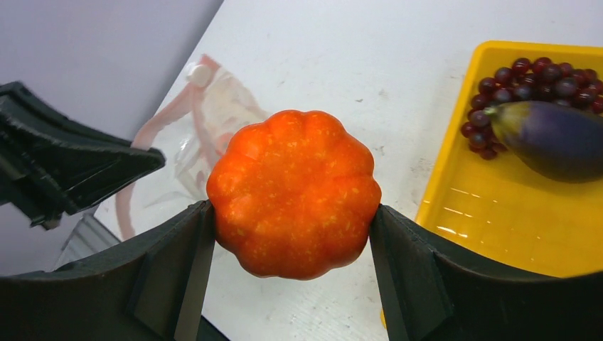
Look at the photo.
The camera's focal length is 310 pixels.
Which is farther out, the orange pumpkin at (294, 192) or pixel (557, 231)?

Looks like pixel (557, 231).

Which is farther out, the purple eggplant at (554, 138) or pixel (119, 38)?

Looks like pixel (119, 38).

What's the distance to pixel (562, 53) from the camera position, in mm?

Pixel (562, 53) sits about 348 mm away.

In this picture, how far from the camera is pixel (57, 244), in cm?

It's roughly 66 cm from the lens.

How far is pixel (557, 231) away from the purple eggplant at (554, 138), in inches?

I get 5 in.

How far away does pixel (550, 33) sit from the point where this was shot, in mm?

About 418 mm.

